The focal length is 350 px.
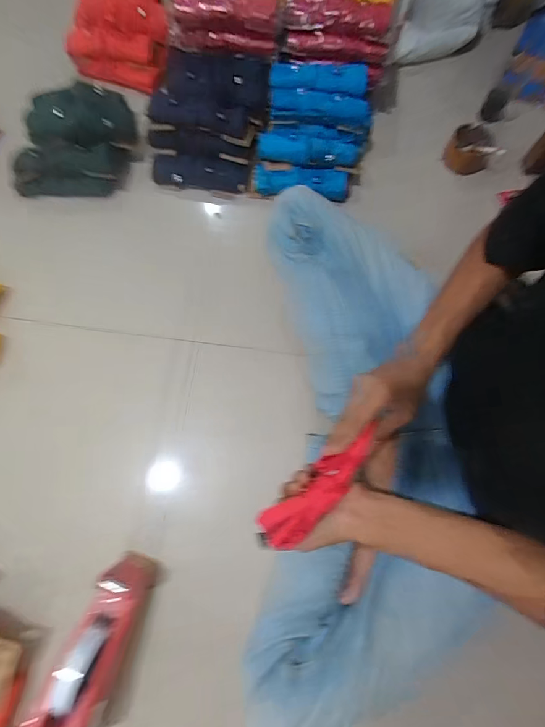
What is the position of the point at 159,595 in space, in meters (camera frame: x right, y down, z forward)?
(-0.166, 0.339, 0.512)

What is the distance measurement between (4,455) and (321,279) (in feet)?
1.968

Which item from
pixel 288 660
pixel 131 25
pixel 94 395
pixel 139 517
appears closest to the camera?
pixel 288 660

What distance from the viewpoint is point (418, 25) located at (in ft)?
2.706

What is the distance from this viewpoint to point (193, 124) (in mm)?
646

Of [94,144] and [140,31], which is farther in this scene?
[140,31]

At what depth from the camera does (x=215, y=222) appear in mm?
722

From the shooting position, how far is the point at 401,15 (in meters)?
0.844

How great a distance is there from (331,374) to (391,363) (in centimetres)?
11.2

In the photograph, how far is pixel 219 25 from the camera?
643 millimetres

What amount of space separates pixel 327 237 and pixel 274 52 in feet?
1.554

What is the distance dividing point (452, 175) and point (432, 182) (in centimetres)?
5.1

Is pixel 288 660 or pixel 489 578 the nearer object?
pixel 489 578

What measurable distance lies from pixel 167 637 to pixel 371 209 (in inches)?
31.43

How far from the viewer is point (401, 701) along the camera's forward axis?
412 mm

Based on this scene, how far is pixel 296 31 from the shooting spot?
663 mm

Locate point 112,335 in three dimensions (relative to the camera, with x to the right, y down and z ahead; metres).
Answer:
(-0.289, -0.051, 0.631)

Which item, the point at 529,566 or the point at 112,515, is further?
the point at 112,515

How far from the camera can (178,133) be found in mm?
655

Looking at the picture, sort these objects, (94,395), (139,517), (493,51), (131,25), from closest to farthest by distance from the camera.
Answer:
(139,517)
(94,395)
(131,25)
(493,51)

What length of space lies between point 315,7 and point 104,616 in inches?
40.87

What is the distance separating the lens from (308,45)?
67.7 cm

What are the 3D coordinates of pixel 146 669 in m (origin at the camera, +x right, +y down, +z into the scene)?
(-0.174, 0.421, 0.482)
